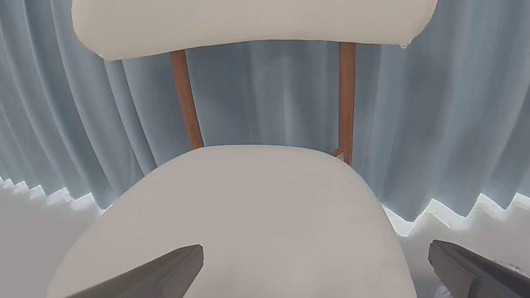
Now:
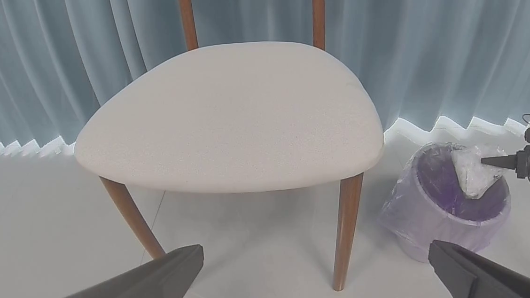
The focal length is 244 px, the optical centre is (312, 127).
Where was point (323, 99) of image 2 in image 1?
[351, 296]
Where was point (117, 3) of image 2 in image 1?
[114, 74]
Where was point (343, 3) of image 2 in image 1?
[377, 86]
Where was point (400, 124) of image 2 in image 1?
[433, 207]
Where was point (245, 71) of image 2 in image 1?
[248, 214]
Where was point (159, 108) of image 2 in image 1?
hidden
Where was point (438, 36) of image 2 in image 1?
[484, 114]
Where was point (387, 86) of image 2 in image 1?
[423, 171]
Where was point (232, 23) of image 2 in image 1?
[244, 100]
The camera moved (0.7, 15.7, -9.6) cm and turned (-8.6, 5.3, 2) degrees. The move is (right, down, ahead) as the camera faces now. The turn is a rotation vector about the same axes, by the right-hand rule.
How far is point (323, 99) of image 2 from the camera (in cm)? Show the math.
Same point in image 1: (351, 296)
Lens distortion: too large to triangulate
Estimated depth ≈ 31.2 cm
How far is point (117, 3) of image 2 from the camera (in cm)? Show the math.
Same point in image 1: (114, 74)
Lens distortion: too large to triangulate
Estimated depth ≈ 50.3 cm
